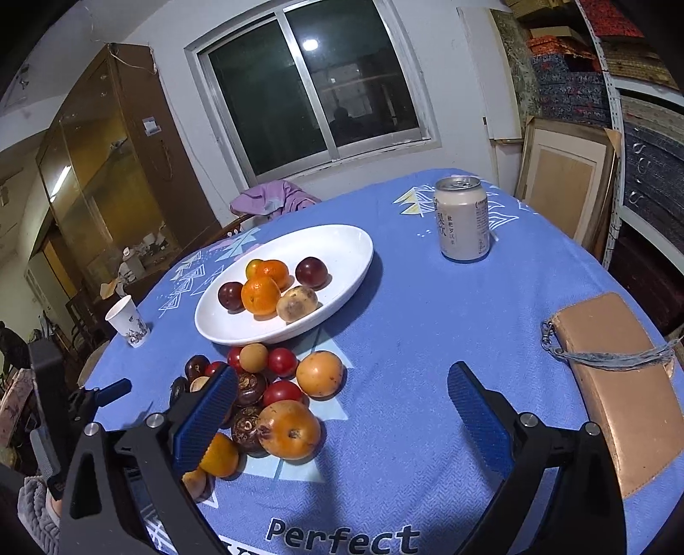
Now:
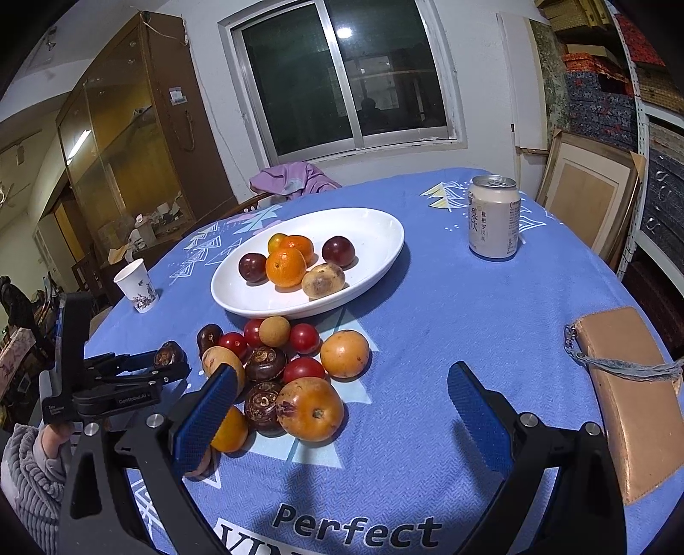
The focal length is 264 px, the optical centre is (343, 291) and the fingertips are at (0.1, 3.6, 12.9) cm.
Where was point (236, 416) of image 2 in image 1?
[223, 441]
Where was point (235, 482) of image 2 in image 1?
[230, 501]
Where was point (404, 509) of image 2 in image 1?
[384, 518]
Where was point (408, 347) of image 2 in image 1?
[382, 361]
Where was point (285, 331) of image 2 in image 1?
[263, 356]
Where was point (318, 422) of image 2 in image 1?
[294, 441]
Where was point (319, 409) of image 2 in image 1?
[294, 430]
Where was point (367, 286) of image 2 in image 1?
[339, 304]
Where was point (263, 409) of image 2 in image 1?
[248, 432]
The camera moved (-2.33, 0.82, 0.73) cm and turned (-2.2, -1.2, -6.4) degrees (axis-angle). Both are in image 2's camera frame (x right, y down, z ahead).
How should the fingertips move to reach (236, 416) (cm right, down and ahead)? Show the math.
Same point in image 1: (223, 441)
Lens distortion: too large to triangulate
Estimated depth: about 16.1 cm
Right of the camera: about -7.6 cm
Down from the camera: about 8.9 cm
From the fingertips = (right, down, depth) - fingertips = (-7.6, 8.9, 16.1) - (0.1, 3.6, 12.9) = (-7.7, 5.3, 3.2) cm
Between the fingers? no
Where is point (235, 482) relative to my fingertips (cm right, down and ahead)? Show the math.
Same point in image 1: (230, 501)
Lens distortion: too large to triangulate
Estimated depth: about 14.1 cm
Right of the camera: about -7.8 cm
Down from the camera: about 13.8 cm
From the fingertips = (right, down, depth) - fingertips = (-7.8, 13.8, 14.1) - (0.1, 3.6, 12.9) = (-7.9, 10.2, 1.2) cm
Between the fingers? no
